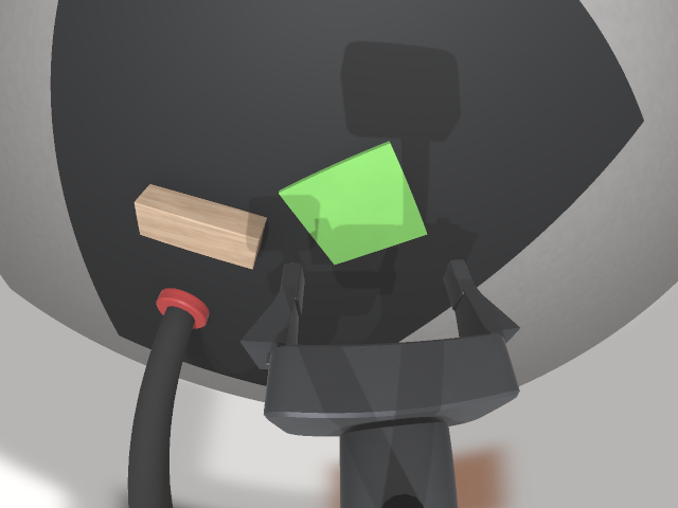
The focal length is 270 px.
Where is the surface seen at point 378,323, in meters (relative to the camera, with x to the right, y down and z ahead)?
(0.060, 0.104, 0.397)

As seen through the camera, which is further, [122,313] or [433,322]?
[433,322]

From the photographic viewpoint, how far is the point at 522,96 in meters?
0.156

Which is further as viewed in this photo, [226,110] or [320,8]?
[226,110]

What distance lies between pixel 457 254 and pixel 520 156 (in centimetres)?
13.0

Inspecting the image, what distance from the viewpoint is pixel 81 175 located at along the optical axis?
0.209m

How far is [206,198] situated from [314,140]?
12.3cm

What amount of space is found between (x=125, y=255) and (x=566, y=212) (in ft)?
5.506

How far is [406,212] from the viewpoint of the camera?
0.242m

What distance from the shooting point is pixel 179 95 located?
0.166 meters

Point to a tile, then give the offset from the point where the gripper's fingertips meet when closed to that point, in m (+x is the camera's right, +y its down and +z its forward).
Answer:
(357,204), offset (-0.006, -0.054, 0.077)

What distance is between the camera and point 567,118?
15.8 cm

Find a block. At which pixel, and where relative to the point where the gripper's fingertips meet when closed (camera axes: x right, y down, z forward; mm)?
(200, 225), offset (-147, -36, 62)

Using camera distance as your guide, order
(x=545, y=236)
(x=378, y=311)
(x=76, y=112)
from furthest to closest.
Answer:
(x=545, y=236) → (x=378, y=311) → (x=76, y=112)

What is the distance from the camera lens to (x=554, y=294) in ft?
5.184

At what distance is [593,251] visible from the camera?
4.075 feet

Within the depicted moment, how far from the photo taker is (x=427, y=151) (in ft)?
0.664

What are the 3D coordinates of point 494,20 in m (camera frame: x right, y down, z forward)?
(0.108, -0.163, 0.118)

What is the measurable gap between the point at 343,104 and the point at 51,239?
260.3 cm
